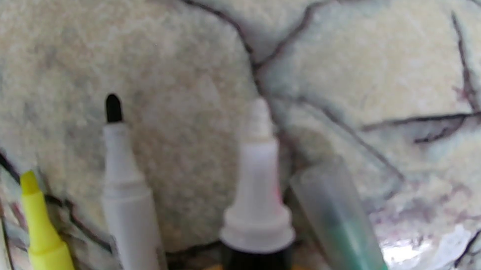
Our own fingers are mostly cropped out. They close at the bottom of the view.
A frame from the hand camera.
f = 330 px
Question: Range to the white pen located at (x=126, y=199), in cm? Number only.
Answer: 8.0

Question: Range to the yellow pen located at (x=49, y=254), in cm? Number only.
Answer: 8.1

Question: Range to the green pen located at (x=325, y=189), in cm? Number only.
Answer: 8.0

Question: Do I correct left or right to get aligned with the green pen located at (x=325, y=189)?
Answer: right

